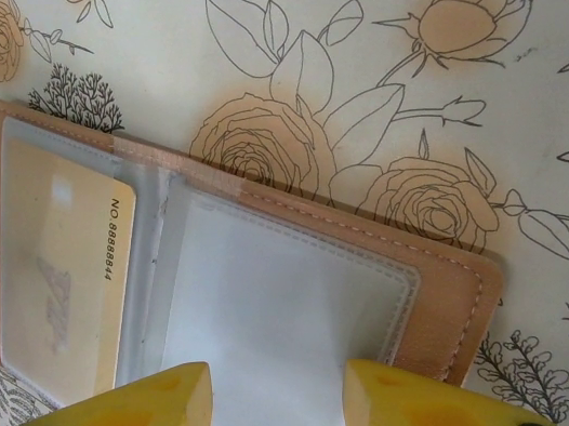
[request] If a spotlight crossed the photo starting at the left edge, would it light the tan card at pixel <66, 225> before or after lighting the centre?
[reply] before
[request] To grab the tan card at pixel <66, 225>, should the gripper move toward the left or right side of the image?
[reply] left
